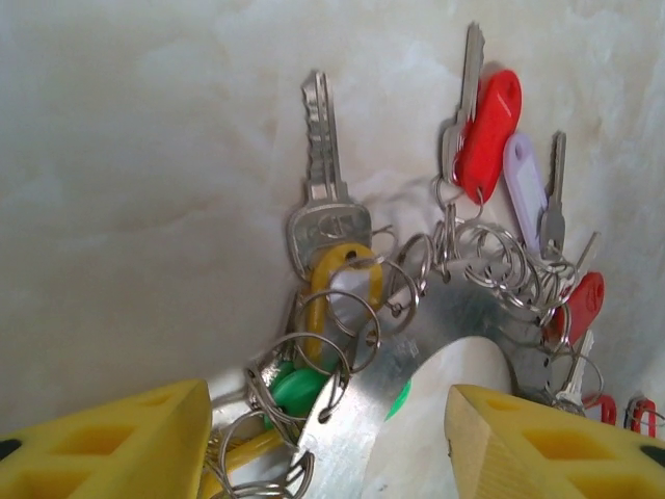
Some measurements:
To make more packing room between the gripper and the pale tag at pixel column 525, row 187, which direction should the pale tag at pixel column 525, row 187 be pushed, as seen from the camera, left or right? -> right
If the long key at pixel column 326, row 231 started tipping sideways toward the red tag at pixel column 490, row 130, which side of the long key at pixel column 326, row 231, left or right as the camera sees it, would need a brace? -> right
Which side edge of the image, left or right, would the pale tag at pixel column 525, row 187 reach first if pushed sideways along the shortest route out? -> right
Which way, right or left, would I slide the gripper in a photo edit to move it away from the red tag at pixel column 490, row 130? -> left
